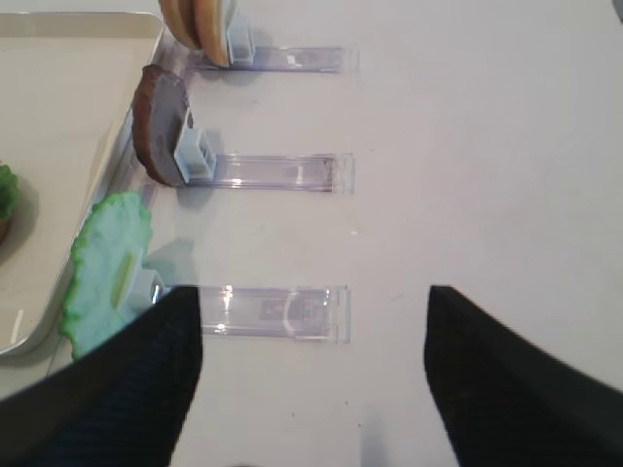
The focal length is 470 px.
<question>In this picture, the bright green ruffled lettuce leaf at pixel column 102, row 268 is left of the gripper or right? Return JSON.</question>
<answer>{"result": "left"}</answer>
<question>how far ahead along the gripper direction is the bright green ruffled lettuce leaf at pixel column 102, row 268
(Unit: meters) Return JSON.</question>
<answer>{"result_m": 0.136}</answer>
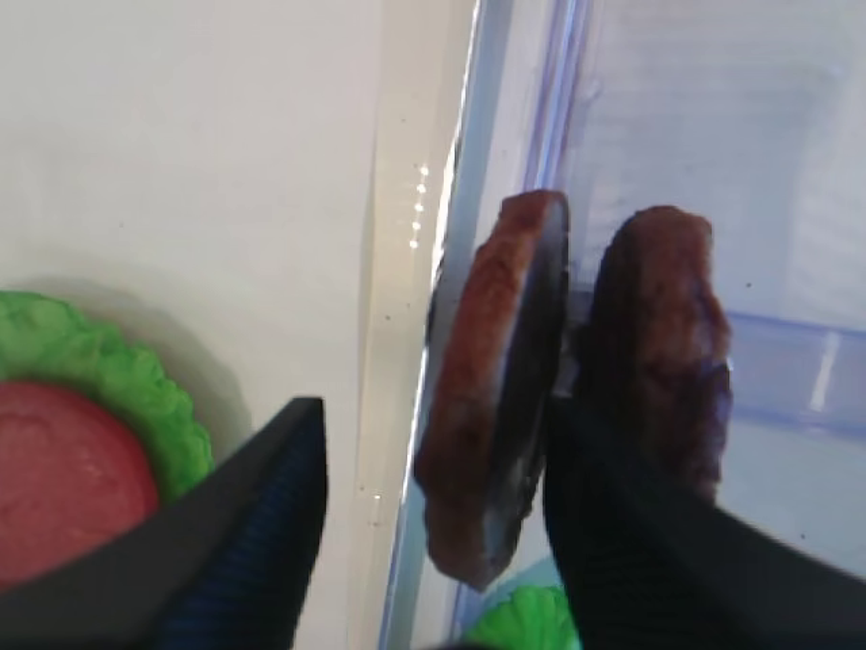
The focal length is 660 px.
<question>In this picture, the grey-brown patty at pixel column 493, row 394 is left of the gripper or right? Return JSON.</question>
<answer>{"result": "right"}</answer>
